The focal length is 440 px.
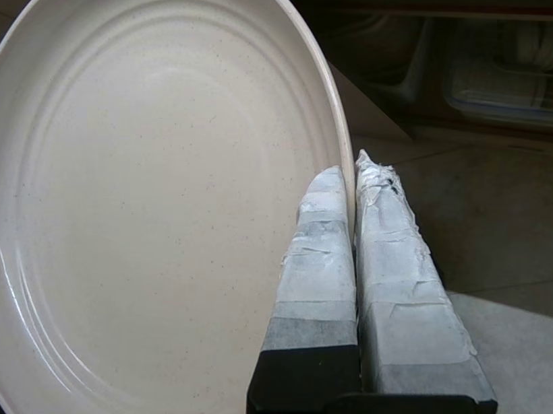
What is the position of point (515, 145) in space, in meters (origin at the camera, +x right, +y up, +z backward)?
(0.532, 0.137, -0.904)

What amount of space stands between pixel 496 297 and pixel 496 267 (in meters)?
0.07

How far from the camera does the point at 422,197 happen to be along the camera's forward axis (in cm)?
105.3

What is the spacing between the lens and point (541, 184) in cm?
92.4

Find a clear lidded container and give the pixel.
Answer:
(545, 84)

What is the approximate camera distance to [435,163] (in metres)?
1.04

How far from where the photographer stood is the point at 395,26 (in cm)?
71.6

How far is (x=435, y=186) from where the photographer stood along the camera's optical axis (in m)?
1.04

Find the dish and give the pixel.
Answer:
(146,198)

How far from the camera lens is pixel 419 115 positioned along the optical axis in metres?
0.94

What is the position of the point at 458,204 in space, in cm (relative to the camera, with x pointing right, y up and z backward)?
(44.5, 0.7, -101.3)

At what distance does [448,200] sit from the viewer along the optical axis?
3.363ft

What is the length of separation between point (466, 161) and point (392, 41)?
16.19 inches

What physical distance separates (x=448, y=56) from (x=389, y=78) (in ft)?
0.38

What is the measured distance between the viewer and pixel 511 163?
95.5 cm

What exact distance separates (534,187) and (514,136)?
155 mm
